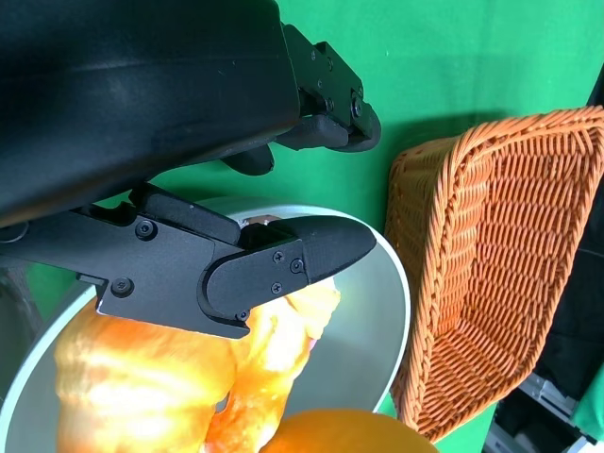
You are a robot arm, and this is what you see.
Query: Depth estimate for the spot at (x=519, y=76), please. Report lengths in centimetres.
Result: 33.4 cm
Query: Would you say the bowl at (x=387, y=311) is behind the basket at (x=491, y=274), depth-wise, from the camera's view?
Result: no
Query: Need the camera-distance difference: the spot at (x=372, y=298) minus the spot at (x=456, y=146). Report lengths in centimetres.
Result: 5.7 cm
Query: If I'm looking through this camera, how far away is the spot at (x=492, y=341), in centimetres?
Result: 40.0 cm
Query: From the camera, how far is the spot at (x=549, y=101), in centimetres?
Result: 37.1 cm
